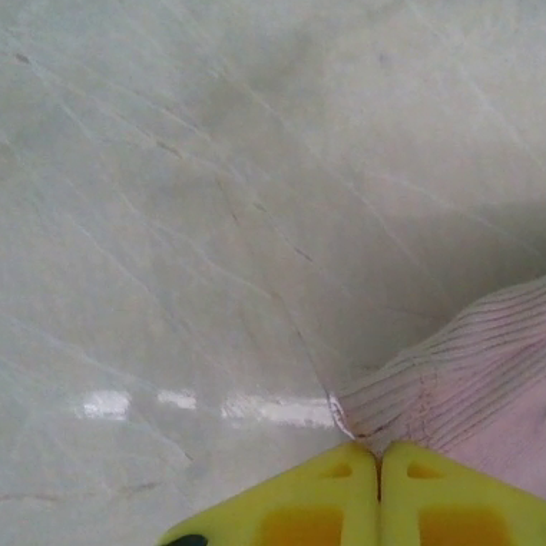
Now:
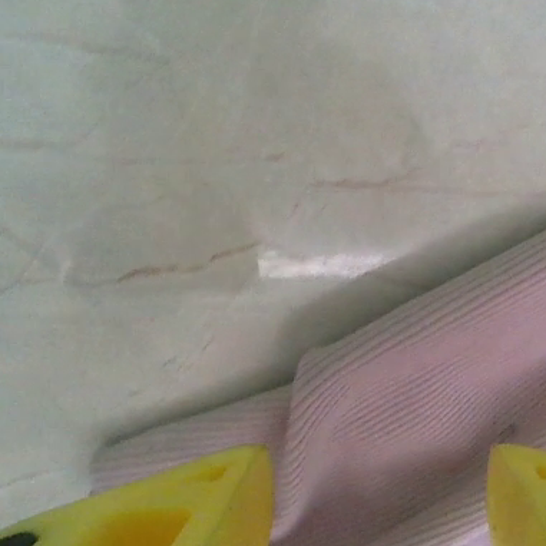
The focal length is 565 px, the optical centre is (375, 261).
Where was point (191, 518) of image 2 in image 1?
on the gripper
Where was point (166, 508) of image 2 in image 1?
on the gripper
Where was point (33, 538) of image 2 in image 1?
on the gripper
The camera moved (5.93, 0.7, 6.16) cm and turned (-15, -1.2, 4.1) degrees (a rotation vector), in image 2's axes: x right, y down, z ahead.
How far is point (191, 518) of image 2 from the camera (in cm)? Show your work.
Match in image 1: it moves with the camera, so can't triangulate
Depth ≈ 6.7 cm
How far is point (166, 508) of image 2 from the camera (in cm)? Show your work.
Match in image 1: it moves with the camera, so can't triangulate
Depth ≈ 7.0 cm
